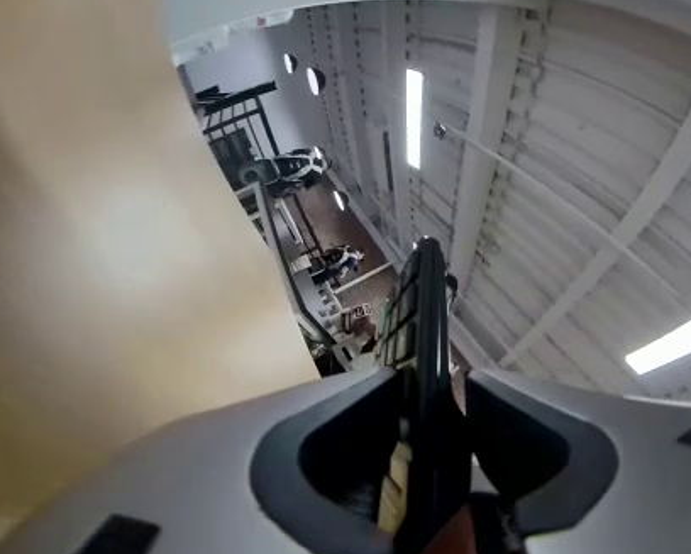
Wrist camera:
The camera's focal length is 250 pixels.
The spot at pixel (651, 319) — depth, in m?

That's 1.17 m.

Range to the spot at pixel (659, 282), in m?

Estimated at 0.84 m.

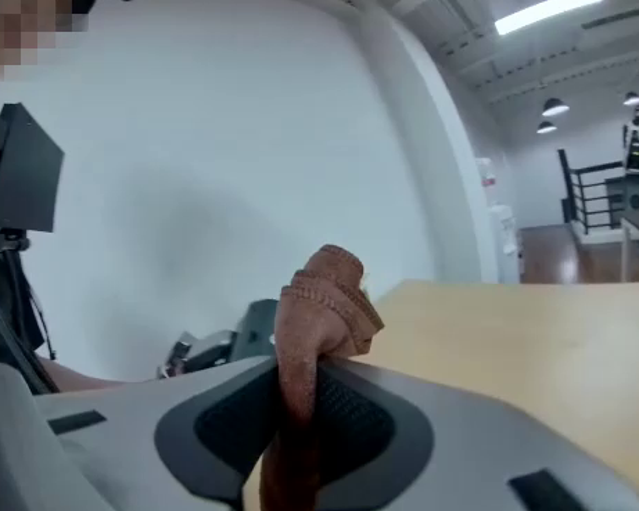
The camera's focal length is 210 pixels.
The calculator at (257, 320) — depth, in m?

That's 0.23 m.

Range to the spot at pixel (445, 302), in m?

Estimated at 0.72 m.

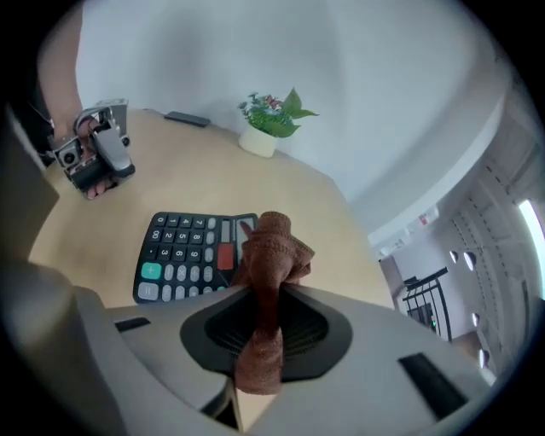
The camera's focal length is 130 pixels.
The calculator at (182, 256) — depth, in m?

That's 0.12 m.

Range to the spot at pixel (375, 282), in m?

Estimated at 0.32 m.

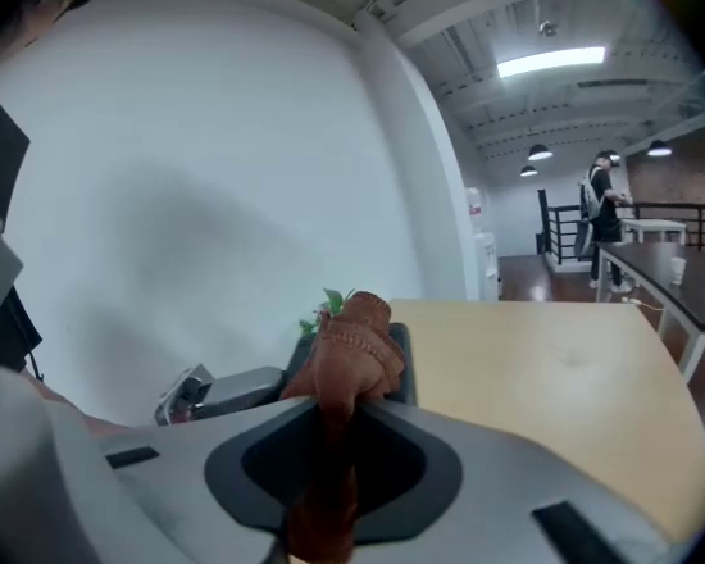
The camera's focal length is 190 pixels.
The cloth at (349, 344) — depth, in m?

That's 0.10 m.

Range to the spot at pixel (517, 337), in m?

Estimated at 0.43 m.

